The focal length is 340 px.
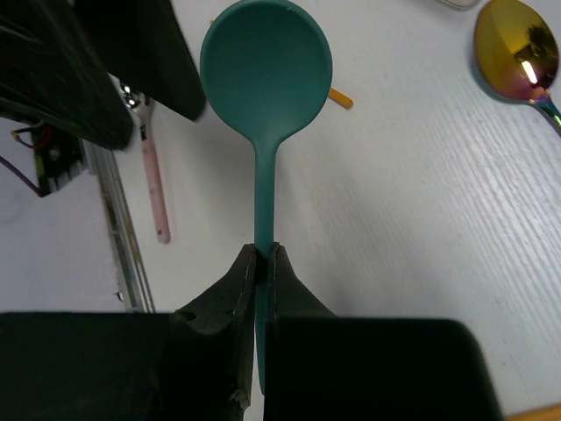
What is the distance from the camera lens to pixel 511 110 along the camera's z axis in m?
0.227

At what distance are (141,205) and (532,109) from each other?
0.366m

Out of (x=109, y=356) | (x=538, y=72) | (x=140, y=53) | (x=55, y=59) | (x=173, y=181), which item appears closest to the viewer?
(x=109, y=356)

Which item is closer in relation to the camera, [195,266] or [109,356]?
[109,356]

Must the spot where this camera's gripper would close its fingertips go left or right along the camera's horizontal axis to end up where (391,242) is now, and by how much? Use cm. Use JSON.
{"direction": "right", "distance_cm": 8.9}

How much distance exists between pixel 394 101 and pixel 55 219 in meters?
0.447

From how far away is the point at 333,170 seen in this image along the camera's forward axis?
0.928ft

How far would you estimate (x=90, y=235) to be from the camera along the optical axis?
0.419 m

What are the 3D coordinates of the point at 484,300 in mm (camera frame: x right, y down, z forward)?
(135, 56, 226)

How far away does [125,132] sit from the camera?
11.1 centimetres

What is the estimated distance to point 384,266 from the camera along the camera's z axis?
10.15 inches

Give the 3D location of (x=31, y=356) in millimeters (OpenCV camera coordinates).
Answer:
(-23, 13, 31)

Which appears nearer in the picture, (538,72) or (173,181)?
(538,72)

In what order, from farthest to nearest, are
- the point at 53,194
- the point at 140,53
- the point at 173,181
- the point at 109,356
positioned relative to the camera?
the point at 53,194, the point at 173,181, the point at 140,53, the point at 109,356

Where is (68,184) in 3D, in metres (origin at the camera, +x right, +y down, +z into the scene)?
(-0.281, -0.041, 0.450)

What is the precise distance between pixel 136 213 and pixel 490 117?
352 mm

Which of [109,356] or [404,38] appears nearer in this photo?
[109,356]

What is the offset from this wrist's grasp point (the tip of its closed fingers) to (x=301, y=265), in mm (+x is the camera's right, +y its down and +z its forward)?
(24, 25, 140)

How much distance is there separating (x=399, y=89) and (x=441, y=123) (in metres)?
0.043

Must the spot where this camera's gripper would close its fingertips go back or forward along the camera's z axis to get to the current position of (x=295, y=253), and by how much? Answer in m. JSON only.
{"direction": "forward", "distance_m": 0.143}

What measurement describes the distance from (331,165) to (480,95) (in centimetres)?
11.6

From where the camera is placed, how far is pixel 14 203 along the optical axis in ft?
1.692

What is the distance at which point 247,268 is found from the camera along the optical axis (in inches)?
4.37

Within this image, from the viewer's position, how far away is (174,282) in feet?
1.162

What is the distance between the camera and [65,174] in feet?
1.491

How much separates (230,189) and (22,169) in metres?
0.390

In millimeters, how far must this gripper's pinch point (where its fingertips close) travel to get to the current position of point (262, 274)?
44
